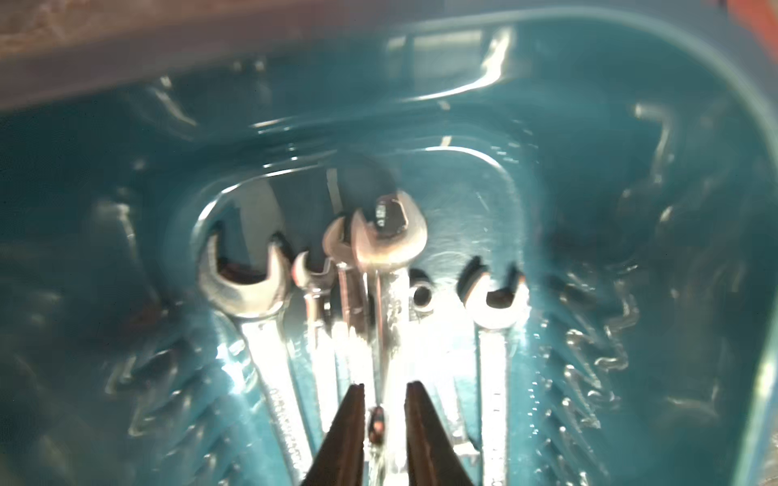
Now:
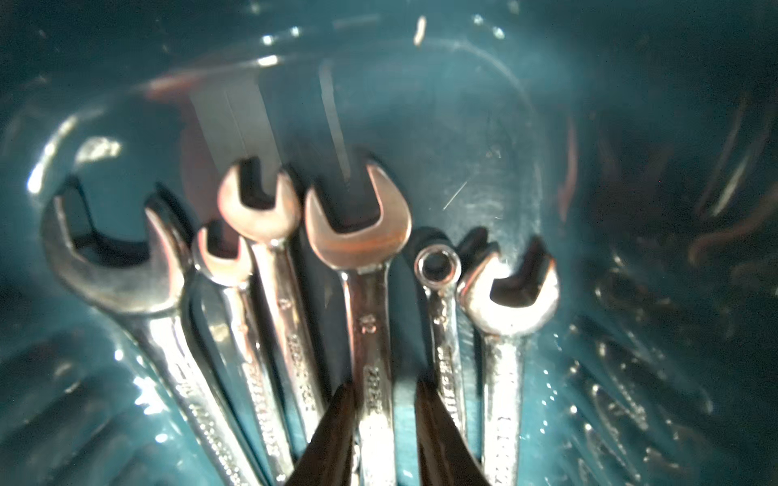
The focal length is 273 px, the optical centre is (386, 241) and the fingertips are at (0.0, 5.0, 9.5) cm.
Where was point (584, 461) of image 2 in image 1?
[565, 428]
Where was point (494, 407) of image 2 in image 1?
[489, 386]
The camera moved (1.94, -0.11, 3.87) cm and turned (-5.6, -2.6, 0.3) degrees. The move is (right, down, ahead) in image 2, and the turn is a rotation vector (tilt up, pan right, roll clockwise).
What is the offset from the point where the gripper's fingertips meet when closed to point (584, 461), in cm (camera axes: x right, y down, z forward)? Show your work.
Match in image 1: (565, 428)
Lens distortion: small
With the camera's turn undone = (565, 428) rotated by (5.6, 2.6, -0.3) degrees = (573, 395)
Shift in y = 395 - 461 = -66 px
Pixels from centre = 395 - 241 = 154 px
Depth = (focal length * move down - pixels from centre * move ahead) / shift = (273 * (-0.11) - 154 * 3.87) / (-66) = (-30.03 - 595.98) / (-66) = -626.01 / (-66) = 9.5 cm
Right of the camera: about 6.9 cm
Down from the camera: about 7.2 cm
Offset = (right, down, depth) - fingertips = (6.9, 7.2, 9.5) - (0.0, 5.0, 9.5) = (6.9, 2.2, 0.0) cm
Between the fingers? no
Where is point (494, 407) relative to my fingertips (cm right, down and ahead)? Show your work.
Match in image 1: (489, 386)
Lens distortion: small
With the camera's turn undone = (489, 386) rotated by (5.6, 2.6, -0.3) degrees = (499, 355)
Shift in y = 355 - 407 = -52 px
Pixels from centre = 355 - 241 = 114 px
Depth = (focal length * move down - pixels from centre * move ahead) / shift = (273 * (-0.11) - 114 * 3.87) / (-52) = (-30.03 - 441.18) / (-52) = -471.21 / (-52) = 9.1 cm
Right of the camera: about 3.6 cm
Down from the camera: about 5.2 cm
Offset = (right, down, depth) - fingertips = (3.6, 5.2, 9.1) - (0.0, 5.0, 9.5) = (3.6, 0.2, -0.4) cm
Between the fingers? maybe
